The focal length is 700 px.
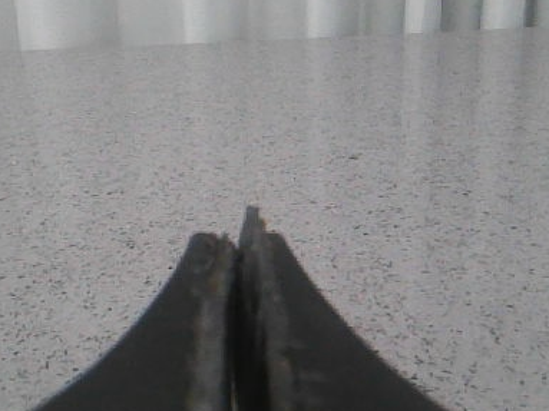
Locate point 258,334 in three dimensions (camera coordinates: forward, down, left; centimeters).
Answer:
(9.5, 1.7, 0.2)

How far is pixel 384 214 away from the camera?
0.363 metres

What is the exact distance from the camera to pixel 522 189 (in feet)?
1.269

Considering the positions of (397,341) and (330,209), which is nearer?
(397,341)

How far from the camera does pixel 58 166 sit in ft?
1.401

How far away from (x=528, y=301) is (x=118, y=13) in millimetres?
555

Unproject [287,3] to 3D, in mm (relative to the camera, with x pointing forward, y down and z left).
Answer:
(739, -217, -14)

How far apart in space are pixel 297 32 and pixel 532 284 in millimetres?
504

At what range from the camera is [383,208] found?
0.369 meters

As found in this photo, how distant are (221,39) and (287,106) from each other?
0.804 feet

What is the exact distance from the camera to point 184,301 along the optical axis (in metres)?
0.096

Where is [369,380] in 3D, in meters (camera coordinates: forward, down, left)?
(0.078, 0.018, -0.010)

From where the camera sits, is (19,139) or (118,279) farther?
(19,139)

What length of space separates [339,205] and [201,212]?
0.072 metres

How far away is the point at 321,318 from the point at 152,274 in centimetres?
23.1

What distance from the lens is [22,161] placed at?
1.438 feet

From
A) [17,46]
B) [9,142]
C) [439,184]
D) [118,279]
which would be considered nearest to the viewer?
[118,279]

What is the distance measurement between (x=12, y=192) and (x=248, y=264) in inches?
12.57

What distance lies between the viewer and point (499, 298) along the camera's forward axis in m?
0.295

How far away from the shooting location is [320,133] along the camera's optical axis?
471 millimetres

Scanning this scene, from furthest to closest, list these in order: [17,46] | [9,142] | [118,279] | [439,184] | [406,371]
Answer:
[17,46], [9,142], [439,184], [118,279], [406,371]

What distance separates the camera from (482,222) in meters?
0.353
